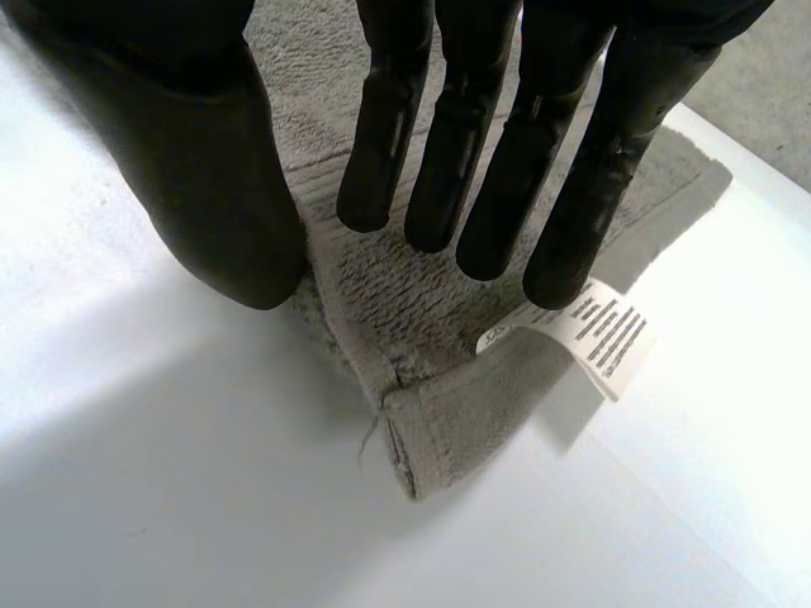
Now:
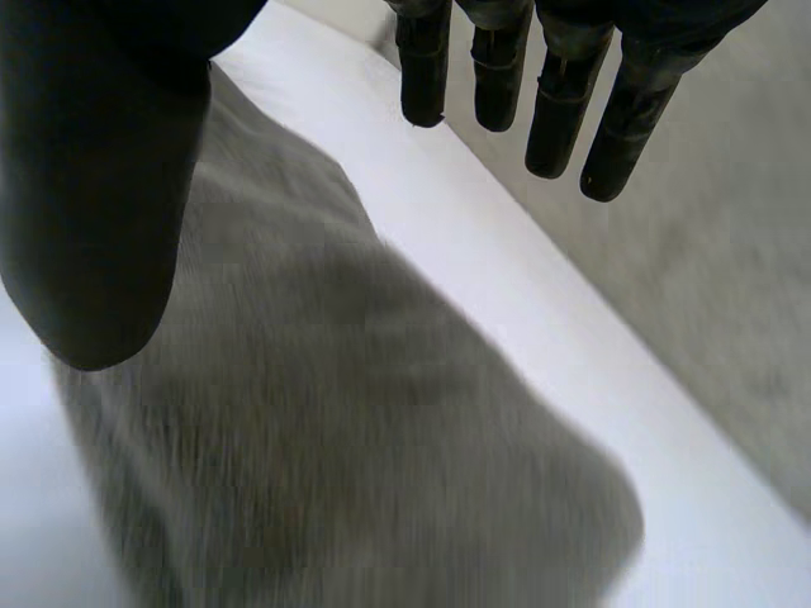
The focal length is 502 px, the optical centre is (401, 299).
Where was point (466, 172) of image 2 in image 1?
out of view
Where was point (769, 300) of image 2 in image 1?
out of view
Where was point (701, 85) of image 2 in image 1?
out of view
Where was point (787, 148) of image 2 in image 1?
out of view
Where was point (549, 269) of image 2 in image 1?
out of view
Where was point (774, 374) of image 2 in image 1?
out of view
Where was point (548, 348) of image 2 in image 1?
out of view
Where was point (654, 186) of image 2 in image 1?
out of view
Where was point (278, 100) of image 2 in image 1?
out of view
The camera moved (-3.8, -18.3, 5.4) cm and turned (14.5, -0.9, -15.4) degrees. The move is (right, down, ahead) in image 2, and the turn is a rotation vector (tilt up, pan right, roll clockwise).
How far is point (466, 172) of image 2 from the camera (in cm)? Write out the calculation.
In image 1: out of view, so can't triangulate
Depth by eye ≈ 66.1 cm
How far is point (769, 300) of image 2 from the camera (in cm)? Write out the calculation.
In image 1: out of view, so can't triangulate
Depth by eye ≈ 52.2 cm
